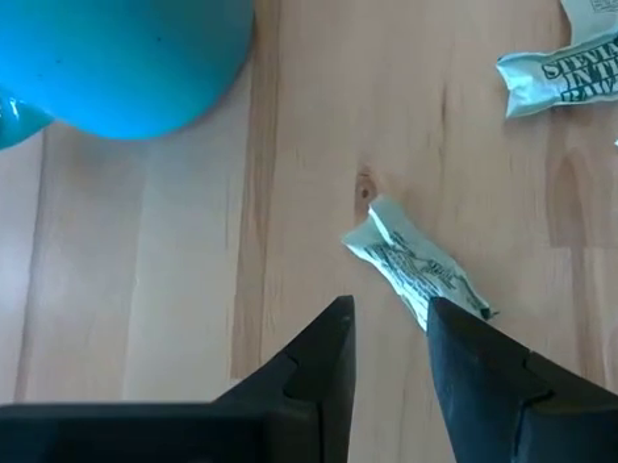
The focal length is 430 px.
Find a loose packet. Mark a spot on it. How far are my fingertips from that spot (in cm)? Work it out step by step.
Where the fingertips would meet: pixel (393, 315), depth ~ 11.0 cm
Loose packet: pixel (418, 268), depth ~ 13.8 cm
Ahead = object depth - fingertip depth = 13.8 - 11.0 = 2.8 cm
Right of the fingertips ~ 1.1 cm
Down from the fingertips ~ -1.0 cm
Distance = sqrt(ahead**2 + right**2 + down**2) = sqrt(2.8**2 + 1.1**2 + (-1.0)**2) = 3.2 cm
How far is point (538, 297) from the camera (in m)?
0.14
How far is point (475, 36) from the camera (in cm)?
15.4
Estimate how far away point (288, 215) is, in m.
0.16
